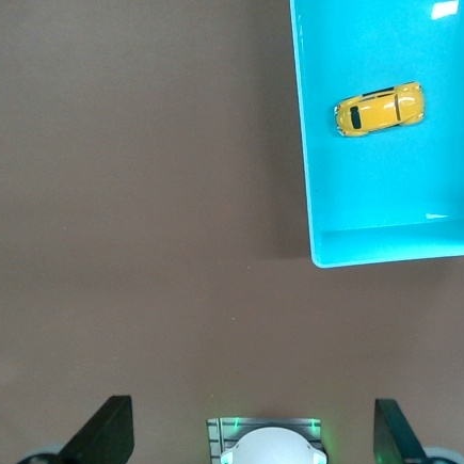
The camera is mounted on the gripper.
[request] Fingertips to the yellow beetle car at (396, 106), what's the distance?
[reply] 42.3 cm.
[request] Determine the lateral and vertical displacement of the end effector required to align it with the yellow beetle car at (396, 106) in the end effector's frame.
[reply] 14.6 cm to the right and 19.9 cm up.
